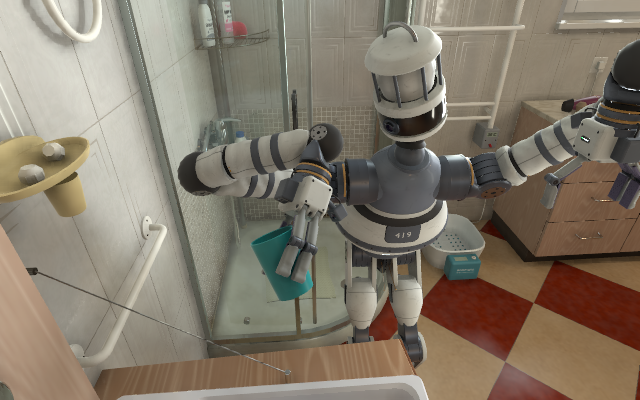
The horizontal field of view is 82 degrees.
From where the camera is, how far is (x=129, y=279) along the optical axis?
0.916m

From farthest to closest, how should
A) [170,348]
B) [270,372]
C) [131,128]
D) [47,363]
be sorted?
[170,348]
[131,128]
[270,372]
[47,363]

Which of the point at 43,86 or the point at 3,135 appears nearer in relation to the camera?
the point at 3,135

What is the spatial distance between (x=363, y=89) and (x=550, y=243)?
1342 millimetres

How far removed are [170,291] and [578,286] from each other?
6.836 feet

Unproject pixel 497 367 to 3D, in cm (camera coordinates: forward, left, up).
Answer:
(159.9, -77.6, -73.3)

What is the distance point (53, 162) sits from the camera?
1.894ft

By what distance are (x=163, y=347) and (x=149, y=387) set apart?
40.7cm

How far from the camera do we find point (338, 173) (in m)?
0.892

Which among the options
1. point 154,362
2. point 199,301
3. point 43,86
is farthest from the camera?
point 199,301

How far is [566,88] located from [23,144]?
8.189 feet

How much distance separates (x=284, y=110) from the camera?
1.084 meters

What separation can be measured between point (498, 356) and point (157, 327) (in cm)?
144.0

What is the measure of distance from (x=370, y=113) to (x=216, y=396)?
178.2 centimetres

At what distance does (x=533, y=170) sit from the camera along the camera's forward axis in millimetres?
849

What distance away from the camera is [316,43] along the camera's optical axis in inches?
74.40

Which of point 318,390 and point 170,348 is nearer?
point 318,390

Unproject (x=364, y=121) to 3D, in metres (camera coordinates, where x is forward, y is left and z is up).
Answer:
(2.128, -0.259, 0.457)

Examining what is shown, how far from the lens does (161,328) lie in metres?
1.109

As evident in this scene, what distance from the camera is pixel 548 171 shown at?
1928mm

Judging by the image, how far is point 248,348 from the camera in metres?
1.611

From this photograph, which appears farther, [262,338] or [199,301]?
[262,338]

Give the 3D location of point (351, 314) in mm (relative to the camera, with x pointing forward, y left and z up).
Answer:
(1189, -102, -372)
